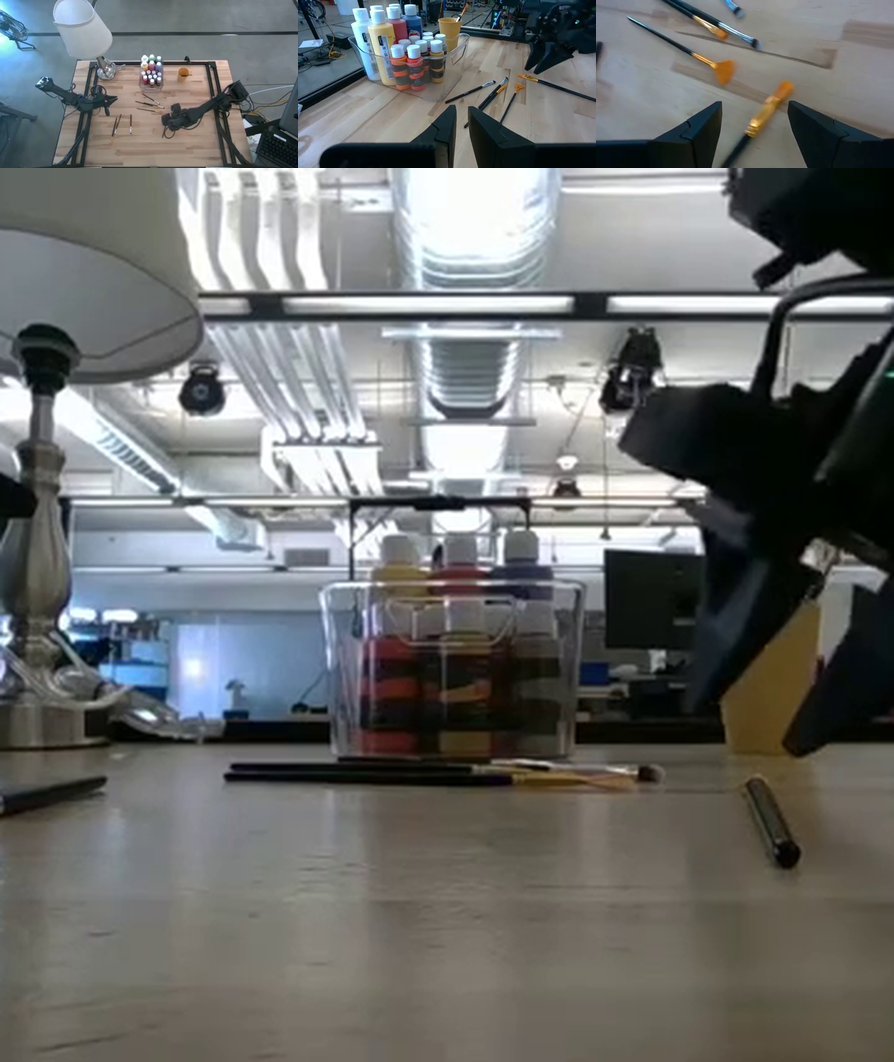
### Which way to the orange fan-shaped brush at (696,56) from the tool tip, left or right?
left

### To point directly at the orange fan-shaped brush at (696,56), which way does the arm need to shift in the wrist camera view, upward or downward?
up

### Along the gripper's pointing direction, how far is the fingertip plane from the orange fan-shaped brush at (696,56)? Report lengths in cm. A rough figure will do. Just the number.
6

